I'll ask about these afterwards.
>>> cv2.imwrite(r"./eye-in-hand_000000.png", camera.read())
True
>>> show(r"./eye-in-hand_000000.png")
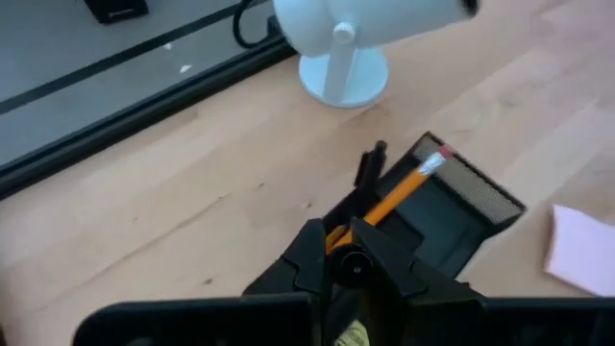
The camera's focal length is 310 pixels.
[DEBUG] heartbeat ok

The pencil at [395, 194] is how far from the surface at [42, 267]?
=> 29.7 centimeters.
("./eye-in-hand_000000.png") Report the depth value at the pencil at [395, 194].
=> 18.2 centimeters.
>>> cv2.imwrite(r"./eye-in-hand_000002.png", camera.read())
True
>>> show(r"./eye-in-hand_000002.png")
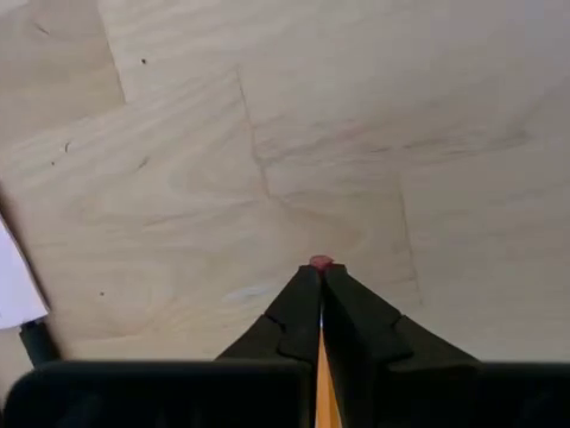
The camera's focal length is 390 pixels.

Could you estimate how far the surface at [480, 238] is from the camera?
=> 11.8 centimeters.
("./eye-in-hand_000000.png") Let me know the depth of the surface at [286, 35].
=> 28.6 centimeters.
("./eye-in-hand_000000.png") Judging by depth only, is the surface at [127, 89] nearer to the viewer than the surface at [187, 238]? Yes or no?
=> No.
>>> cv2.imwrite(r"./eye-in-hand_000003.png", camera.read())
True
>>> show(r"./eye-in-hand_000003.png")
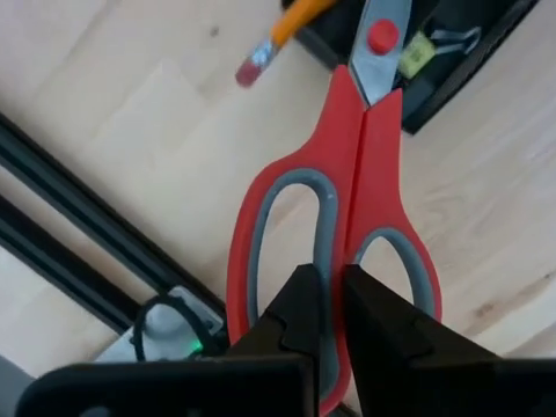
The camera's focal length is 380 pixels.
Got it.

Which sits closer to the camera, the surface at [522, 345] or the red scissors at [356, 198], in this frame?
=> The red scissors at [356, 198].
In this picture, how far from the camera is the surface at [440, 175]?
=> 27.4 centimeters.
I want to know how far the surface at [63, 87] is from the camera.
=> 26.6 centimeters.
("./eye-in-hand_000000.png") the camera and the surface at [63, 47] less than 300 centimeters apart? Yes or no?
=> Yes.
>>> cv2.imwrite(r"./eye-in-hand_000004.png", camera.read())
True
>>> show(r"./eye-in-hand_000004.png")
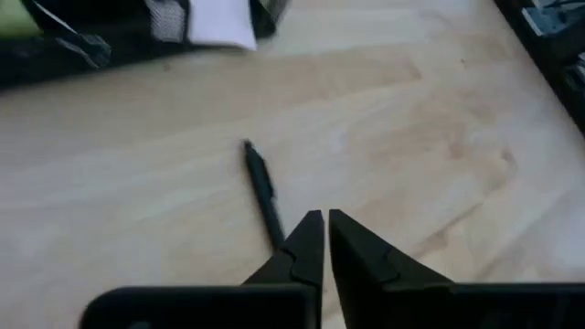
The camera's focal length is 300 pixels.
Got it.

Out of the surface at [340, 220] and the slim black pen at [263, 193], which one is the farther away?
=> The slim black pen at [263, 193].
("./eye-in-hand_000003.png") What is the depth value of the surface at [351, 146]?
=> 11.1 centimeters.
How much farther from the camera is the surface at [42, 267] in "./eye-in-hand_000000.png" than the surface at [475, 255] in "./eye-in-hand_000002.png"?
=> 14.3 centimeters.
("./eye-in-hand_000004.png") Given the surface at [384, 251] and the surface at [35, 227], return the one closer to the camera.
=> The surface at [384, 251].
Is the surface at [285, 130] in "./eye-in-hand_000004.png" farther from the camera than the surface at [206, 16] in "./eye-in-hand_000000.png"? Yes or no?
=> No.
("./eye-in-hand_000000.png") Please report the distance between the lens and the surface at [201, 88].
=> 33.5 centimeters.
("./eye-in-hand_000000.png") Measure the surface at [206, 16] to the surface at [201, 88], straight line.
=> 152.7 centimeters.
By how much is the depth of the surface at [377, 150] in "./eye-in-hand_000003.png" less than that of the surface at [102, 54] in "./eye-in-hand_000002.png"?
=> 2.7 centimeters.
